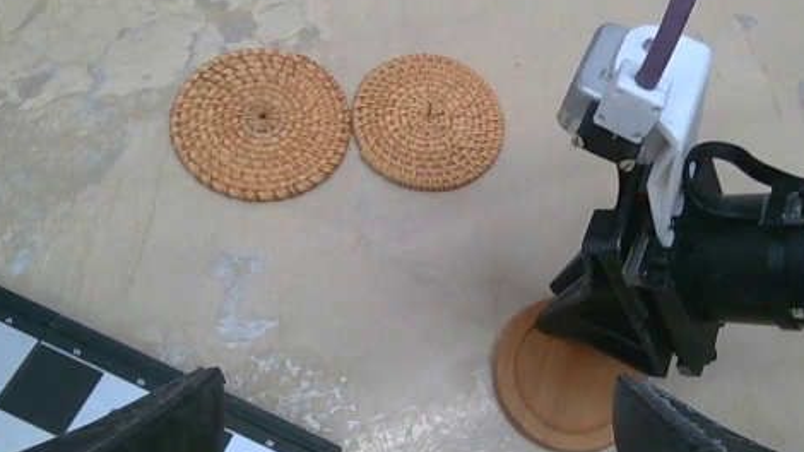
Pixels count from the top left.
The gripper is, relative to the tan wooden coaster at [555, 384] in this image, on the left.
To place the checkerboard at [0, 375] at the tan wooden coaster at [555, 384], the robot would have to move it horizontally to the right in the image.
